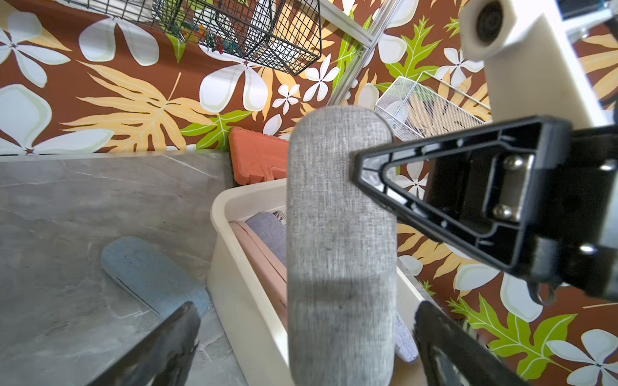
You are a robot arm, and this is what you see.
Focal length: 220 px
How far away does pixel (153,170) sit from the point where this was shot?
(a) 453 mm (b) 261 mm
(a) 453 mm
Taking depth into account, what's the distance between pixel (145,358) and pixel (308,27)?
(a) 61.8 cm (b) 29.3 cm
(a) 61.8 cm
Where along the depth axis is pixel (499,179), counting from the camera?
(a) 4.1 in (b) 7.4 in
(a) 4.1 in
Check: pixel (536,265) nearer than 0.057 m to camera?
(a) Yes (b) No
(b) No
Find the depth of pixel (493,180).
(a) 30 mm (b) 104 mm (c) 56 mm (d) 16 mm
(b) 104 mm
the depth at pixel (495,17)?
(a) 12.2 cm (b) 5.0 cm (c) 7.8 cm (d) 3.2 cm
(a) 12.2 cm
